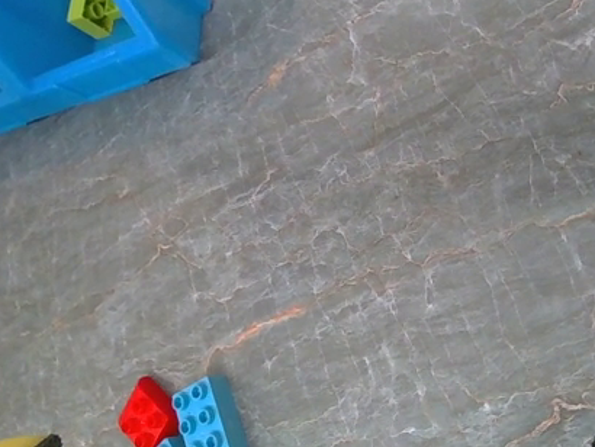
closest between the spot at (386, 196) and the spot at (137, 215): The spot at (386, 196).
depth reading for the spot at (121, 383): 42.0 cm.
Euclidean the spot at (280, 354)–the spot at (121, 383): 14.3 cm.
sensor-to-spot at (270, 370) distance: 35.3 cm.
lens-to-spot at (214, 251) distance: 40.0 cm.
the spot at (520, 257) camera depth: 28.9 cm.
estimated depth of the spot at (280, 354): 35.2 cm.
